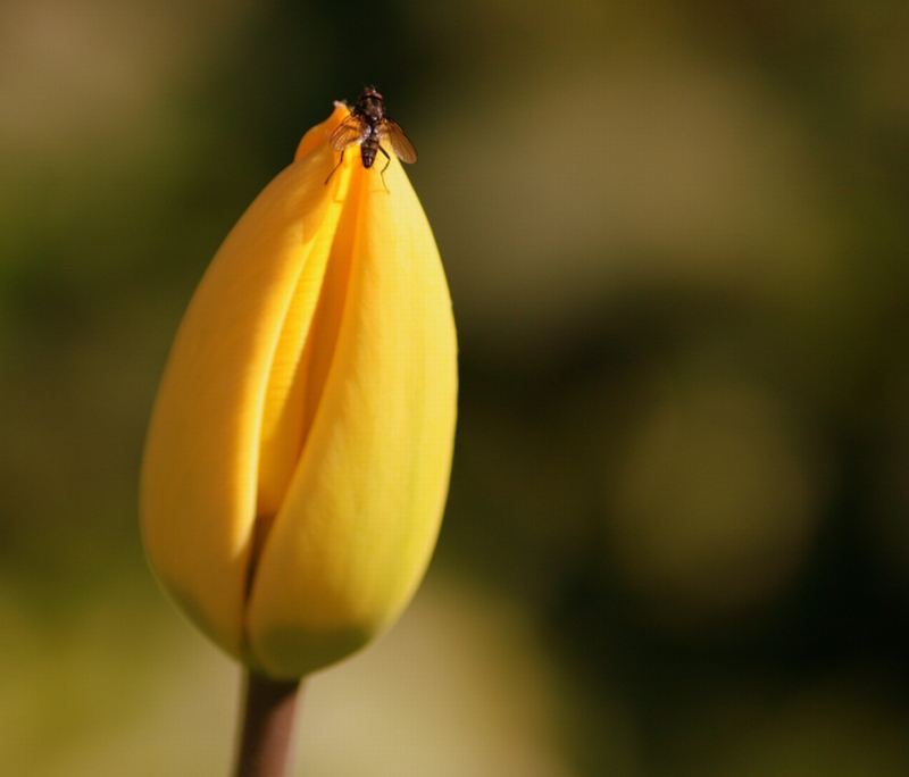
I'm about to grab the tulip flower. How wide is it? Round it.
=> Approximately 1 inch
What's the physical length of the tulip flower? Round it.
=> Approximately 2 inches
What's the distance from my viewpoint to the fly? Round it.
=> Approximately 5 inches
